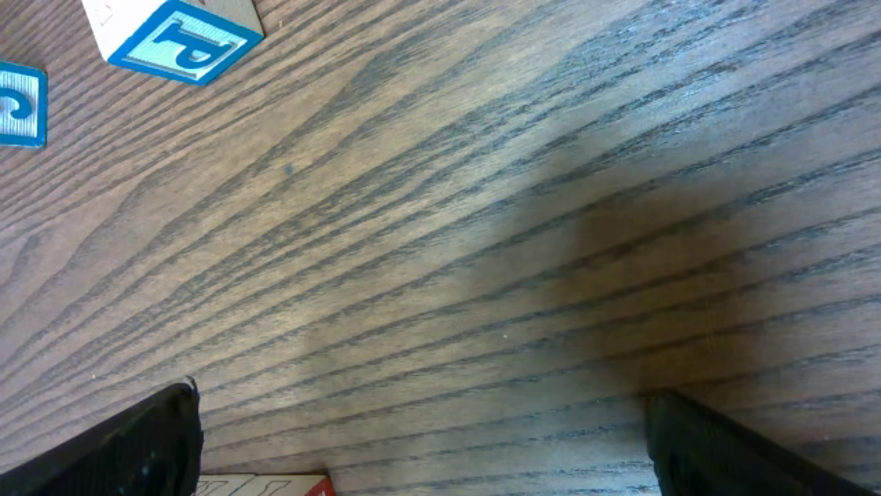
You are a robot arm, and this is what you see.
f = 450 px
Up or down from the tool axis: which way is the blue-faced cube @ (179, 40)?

up

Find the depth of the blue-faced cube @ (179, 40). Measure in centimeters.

11.6 centimetres

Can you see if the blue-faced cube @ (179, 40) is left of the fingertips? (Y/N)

Y

